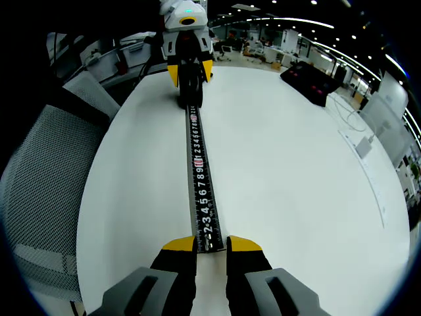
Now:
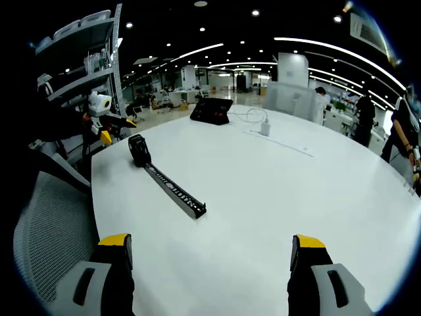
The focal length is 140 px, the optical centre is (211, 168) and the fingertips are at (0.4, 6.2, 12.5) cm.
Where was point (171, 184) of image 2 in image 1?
[201, 161]
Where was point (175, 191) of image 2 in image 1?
[199, 173]
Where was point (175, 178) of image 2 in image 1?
[215, 149]
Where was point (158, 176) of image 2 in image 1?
[193, 134]
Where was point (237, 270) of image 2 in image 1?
out of view
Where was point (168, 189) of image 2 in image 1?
[190, 164]
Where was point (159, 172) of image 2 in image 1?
[199, 129]
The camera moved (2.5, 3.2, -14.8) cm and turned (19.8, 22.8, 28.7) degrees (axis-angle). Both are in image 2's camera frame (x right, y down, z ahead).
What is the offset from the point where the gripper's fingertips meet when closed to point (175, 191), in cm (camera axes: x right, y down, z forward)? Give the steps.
Match in image 1: (199, 173)
Lens distortion: small
With the camera's turn undone = (199, 173) rotated by (-19.8, -22.8, -28.7) degrees = (155, 249)
Disparity in y = 249 − 191 = 58 px
Pixels from centre = 249 − 168 = 81 px
Depth = (focal length × move down − pixels from centre × move ahead) ÷ disparity = (140 × 3.2 − 81 × (-14.8)) ÷ 58 = (448 − (-1198.8)) ÷ 58 = 1646.8 ÷ 58 = 28.4 cm
Right of the camera ≈ -7.6 cm
Down from the camera ≈ 4.9 cm
From the fingertips = (right, down, depth) − fingertips = (-7.6, 4.9, 28.4) − (0.4, 6.2, 12.5) = (-8.0, -1.3, 15.9) cm
Would the fingertips close on that exact spot? no
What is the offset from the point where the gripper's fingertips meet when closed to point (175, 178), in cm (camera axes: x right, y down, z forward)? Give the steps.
Match in image 1: (215, 149)
Lens distortion: small
With the camera's turn undone = (215, 149) rotated by (-19.8, -22.8, -28.7) degrees = (160, 212)
Disparity in y = 212 − 178 = 34 px
Pixels from centre = 212 − 168 = 44 px
Depth = (focal length × move down − pixels from centre × move ahead) ÷ disparity = (140 × 3.2 − 44 × (-14.8)) ÷ 34 = (448 − (-651.2)) ÷ 34 = 1099.2 ÷ 34 = 32.3 cm
Right of the camera ≈ -8.6 cm
Down from the camera ≈ 2.5 cm
From the fingertips = (right, down, depth) − fingertips = (-8.6, 2.5, 32.3) − (0.4, 6.2, 12.5) = (-9.0, -3.7, 19.8) cm
Would the fingertips close on that exact spot? no
